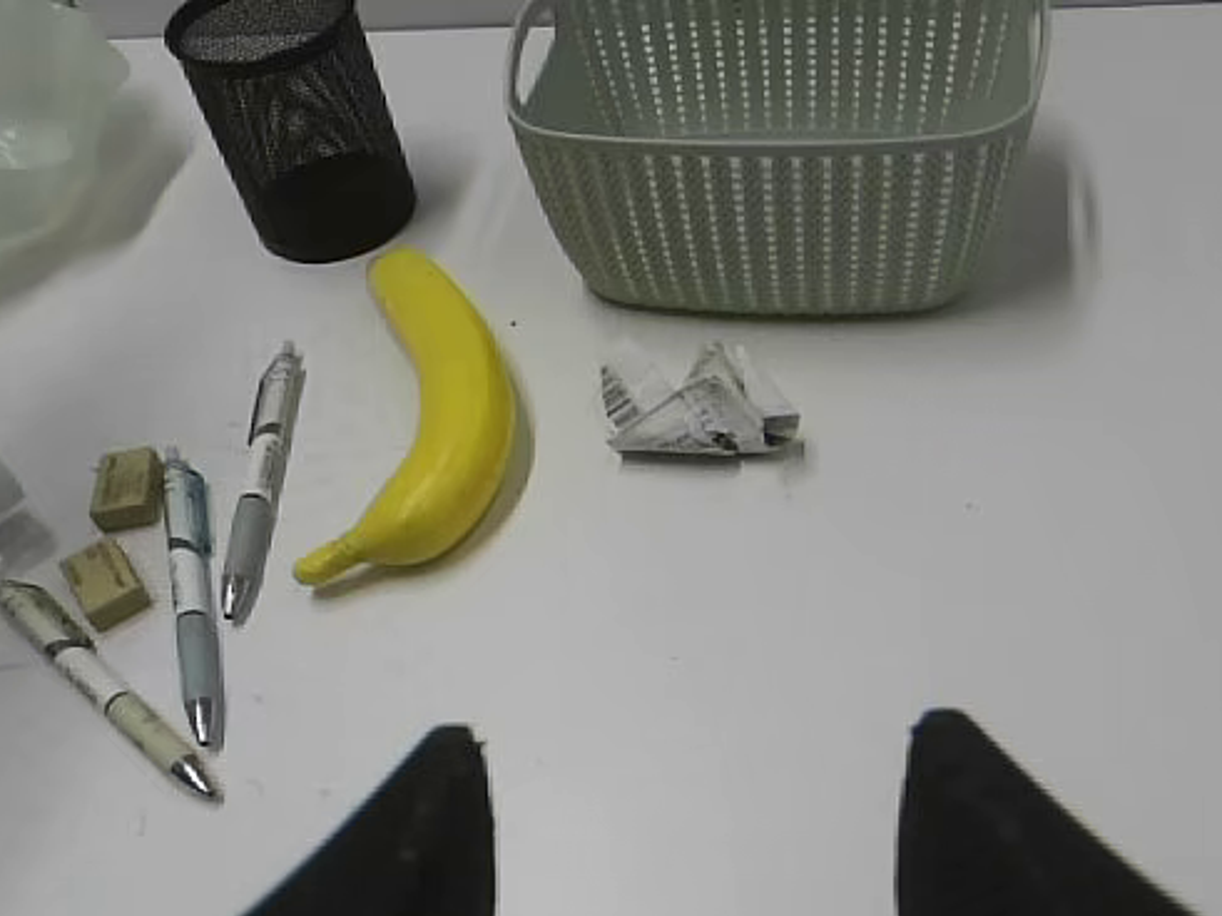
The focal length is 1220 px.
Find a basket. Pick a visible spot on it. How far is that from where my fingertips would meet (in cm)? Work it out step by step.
Where the fingertips would meet: at (698, 806), depth ≈ 12.1 cm
Basket: at (735, 155), depth ≈ 44.1 cm
Ahead = object depth - fingertip depth = 44.1 - 12.1 = 32.0 cm
Right of the fingertips ≈ 1.0 cm
Down from the fingertips ≈ -16.8 cm
Total distance = √(ahead² + right² + down²) = √(32.0² + 1.0² + (-16.8)²) = 36.2 cm
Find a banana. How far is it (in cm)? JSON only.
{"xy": [446, 479], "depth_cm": 43.6}
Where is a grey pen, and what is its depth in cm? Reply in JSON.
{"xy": [275, 409], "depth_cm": 50.1}
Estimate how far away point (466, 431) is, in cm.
44.9
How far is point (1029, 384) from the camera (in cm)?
47.5
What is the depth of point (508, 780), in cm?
38.7
